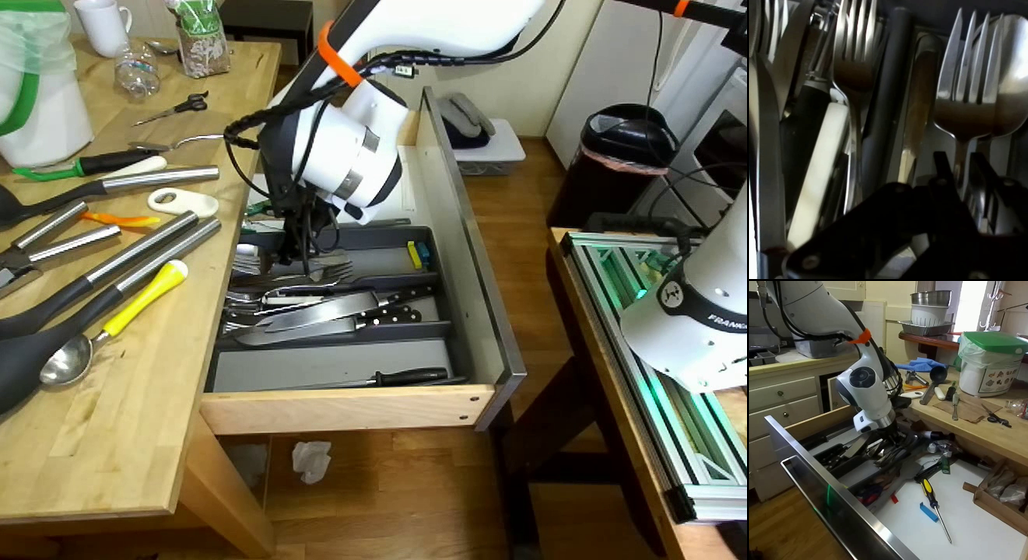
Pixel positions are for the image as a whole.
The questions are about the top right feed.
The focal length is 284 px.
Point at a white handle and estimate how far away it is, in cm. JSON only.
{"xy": [819, 174], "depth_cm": 18.2}
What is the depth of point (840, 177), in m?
0.183
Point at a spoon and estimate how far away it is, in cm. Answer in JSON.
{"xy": [1020, 78], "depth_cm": 18.6}
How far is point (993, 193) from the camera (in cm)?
13.1
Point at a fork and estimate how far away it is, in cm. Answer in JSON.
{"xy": [966, 116], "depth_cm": 18.3}
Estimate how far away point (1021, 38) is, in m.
0.184
